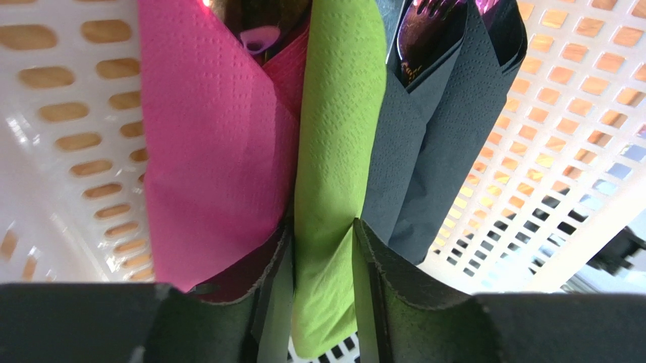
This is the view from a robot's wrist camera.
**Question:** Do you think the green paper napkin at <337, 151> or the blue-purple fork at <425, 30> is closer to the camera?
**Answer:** The green paper napkin, it seems.

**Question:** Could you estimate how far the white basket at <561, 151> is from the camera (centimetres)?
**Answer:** Maybe 16.5 cm.

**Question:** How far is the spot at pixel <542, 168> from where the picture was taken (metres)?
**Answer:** It's roughly 0.174 m from the lens.

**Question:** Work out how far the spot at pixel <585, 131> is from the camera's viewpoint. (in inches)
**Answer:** It's 6.1 in away.

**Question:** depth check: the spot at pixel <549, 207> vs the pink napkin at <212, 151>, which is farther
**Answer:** My answer is the spot at pixel <549, 207>.

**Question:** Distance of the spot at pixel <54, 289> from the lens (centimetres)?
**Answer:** 3.3 cm from the camera.

